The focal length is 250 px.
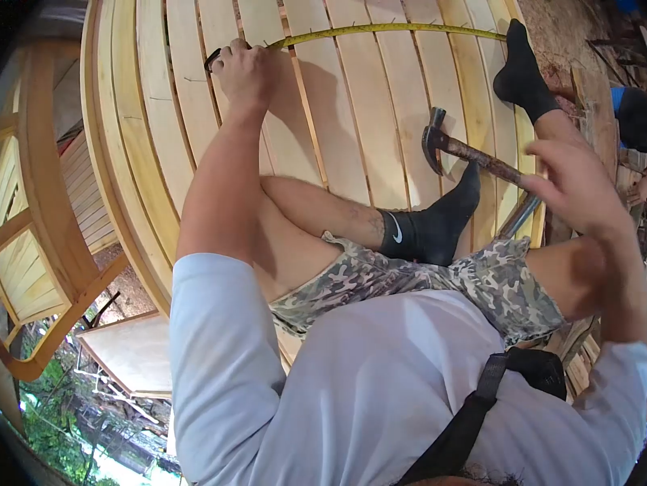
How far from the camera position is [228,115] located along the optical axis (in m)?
0.288

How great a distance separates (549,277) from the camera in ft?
0.838

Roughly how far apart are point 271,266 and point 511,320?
395 millimetres

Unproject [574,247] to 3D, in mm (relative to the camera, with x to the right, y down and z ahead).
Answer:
(387, 5, 235)

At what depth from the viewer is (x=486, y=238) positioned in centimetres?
51.9

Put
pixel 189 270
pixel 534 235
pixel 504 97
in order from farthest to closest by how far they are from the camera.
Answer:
pixel 534 235, pixel 504 97, pixel 189 270

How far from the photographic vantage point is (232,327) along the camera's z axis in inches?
7.38

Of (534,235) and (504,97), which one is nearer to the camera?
(504,97)

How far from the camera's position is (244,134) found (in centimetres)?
28.1

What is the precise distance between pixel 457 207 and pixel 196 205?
43.5 cm

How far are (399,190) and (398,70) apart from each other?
240 millimetres

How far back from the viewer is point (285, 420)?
0.533ft

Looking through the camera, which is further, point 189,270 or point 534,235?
point 534,235

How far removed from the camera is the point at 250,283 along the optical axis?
0.721 ft

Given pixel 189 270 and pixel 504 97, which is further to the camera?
pixel 504 97

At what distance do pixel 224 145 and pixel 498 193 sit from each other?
568 millimetres

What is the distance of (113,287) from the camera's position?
1.824 m

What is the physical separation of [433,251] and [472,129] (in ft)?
0.904

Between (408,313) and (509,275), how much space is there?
18.9 cm

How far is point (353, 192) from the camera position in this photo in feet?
1.506

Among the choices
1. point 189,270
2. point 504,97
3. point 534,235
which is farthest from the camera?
point 534,235

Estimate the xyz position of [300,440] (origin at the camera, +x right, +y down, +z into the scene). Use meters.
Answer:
(-0.021, 0.152, 0.147)

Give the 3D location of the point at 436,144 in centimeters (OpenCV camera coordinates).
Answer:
(20.3, -18.1, 39.5)
